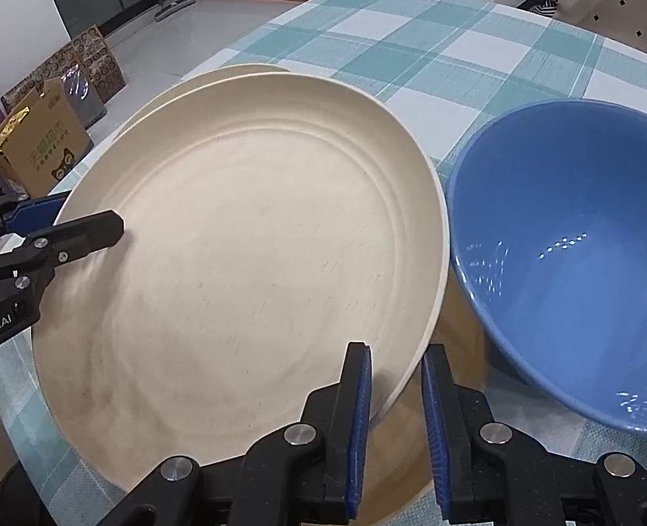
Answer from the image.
Would you say the surface at (456, 143) is behind the surface at (79, 353), depth-wise, from the camera's view? Answer yes or no.
yes

Would you say the large blue bowl at (613, 263) is behind the surface at (588, 4), depth-wise, from the camera's view? Answer yes or no.
no

Would you say the surface at (114, 279) is behind the surface at (397, 77), depth-wise, from the camera's view? Answer yes or no.
no

How far are the large blue bowl at (613, 263) and the surface at (397, 77) from each other? Roughly is fine. Use a full sentence.
The distance separating the large blue bowl at (613, 263) and the surface at (397, 77) is roughly 10in.

Any idea how far the surface at (456, 143) is from the surface at (79, 353)? Roughly is fine. Use a full sentence.
In the real scene, the surface at (456, 143) and the surface at (79, 353) are separated by 11in, point to point.

Checking: how far is the surface at (327, 147) from my camera right now? Roughly is fine. Use a full sentence.
The distance from the camera to the surface at (327, 147) is 7in.

